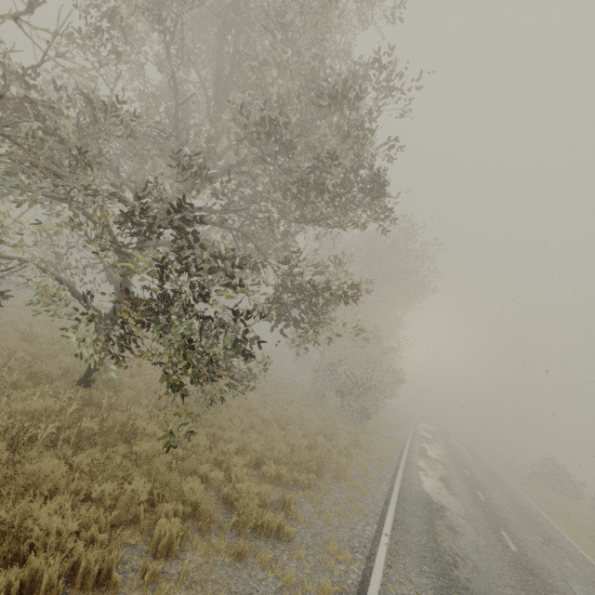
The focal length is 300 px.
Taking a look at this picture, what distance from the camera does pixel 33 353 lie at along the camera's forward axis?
10.3 m

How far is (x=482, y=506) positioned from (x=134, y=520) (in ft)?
45.9

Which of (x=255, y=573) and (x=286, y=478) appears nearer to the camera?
(x=255, y=573)

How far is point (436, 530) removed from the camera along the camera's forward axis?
340 inches

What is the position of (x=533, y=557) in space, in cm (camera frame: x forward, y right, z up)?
(929, 736, -811)

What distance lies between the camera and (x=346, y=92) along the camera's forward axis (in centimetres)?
657

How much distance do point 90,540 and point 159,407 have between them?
6.38 meters

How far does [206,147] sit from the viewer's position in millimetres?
8828

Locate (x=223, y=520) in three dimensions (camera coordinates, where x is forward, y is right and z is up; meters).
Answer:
(5.90, -1.47, -4.41)

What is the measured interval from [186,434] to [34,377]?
647 cm

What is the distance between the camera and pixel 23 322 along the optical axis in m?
13.7

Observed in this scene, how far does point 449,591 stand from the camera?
236 inches

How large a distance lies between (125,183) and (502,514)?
19501 millimetres

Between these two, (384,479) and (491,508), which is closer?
(384,479)

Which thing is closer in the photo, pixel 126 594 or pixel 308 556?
pixel 126 594

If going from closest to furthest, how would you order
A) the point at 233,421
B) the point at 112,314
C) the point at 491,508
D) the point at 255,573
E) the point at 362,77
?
1. the point at 255,573
2. the point at 362,77
3. the point at 112,314
4. the point at 233,421
5. the point at 491,508

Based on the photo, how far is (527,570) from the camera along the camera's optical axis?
8.20 meters

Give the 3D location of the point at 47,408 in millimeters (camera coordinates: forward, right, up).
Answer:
(7191, -6034, -2686)

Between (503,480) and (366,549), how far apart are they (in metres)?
21.5

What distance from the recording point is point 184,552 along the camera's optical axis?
4.76m

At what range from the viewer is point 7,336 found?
1033 cm

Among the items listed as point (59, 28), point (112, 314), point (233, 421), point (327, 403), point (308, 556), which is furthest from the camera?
point (327, 403)
